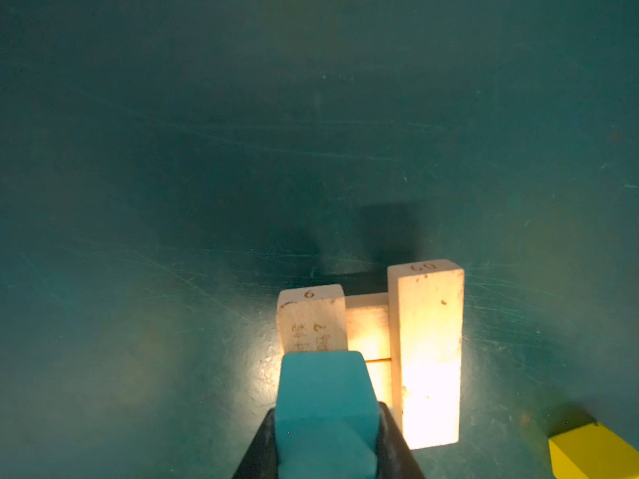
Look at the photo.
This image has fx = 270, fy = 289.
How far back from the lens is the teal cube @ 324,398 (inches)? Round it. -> 3 inches.
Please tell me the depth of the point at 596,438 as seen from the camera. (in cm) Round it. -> 14 centimeters.
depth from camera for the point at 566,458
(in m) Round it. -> 0.13 meters.
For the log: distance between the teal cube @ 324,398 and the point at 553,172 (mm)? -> 132 millimeters.
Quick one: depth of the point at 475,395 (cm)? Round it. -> 14 centimeters.
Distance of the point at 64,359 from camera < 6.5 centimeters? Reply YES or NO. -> NO.
